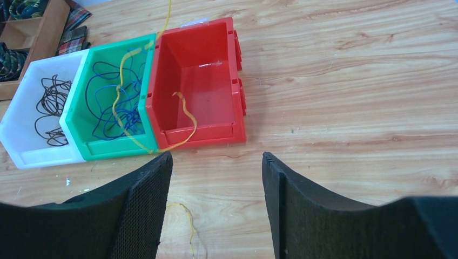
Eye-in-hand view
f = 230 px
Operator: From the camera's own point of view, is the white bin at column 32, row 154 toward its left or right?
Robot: left
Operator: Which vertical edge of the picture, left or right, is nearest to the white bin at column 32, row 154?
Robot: left
